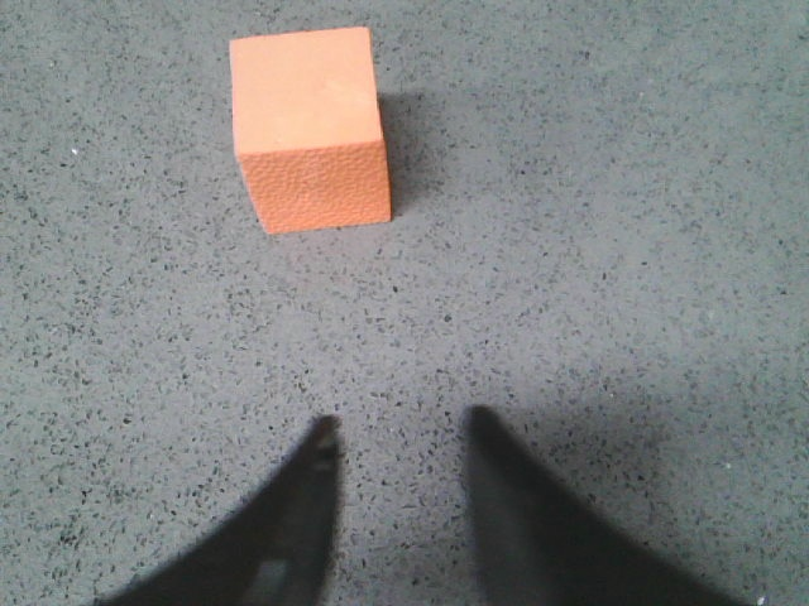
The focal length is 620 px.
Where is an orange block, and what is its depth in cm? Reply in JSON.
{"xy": [307, 126], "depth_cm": 24.4}
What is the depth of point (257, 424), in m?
0.251
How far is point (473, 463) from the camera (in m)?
0.105
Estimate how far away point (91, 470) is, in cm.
24.3
